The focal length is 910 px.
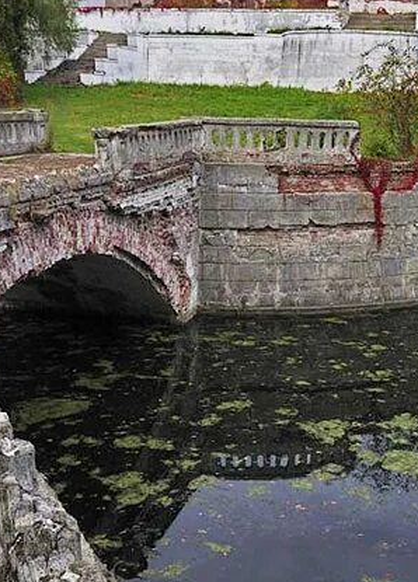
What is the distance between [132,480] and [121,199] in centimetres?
471

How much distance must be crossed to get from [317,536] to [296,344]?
6272 mm

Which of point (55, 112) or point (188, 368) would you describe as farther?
point (55, 112)

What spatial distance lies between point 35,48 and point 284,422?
86.5ft

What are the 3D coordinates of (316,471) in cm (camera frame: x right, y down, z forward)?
(144, 241, 1221)

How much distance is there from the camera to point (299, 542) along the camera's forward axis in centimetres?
1051

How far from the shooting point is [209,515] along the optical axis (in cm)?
1111

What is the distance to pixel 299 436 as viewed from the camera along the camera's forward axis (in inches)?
515

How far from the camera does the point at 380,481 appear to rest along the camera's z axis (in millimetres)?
11850

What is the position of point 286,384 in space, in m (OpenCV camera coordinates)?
(1.27, 1.52, 14.76)

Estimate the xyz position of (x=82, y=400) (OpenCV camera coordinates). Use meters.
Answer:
(-1.93, 1.66, 14.00)

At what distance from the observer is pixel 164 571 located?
32.6 feet

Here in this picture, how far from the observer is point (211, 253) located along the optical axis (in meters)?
18.0

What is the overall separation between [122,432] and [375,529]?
397 centimetres

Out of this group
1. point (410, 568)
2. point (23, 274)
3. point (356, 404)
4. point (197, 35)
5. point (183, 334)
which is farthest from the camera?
point (197, 35)

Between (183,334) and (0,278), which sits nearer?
(0,278)

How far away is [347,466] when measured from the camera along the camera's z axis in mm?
12352

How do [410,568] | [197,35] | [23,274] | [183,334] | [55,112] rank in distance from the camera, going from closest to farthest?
[410,568] → [23,274] → [183,334] → [55,112] → [197,35]

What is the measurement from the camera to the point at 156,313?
56.9 ft

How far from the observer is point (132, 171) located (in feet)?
48.1

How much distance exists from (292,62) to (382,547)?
99.5 ft

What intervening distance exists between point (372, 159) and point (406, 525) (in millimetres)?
9473

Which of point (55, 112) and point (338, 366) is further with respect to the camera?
point (55, 112)
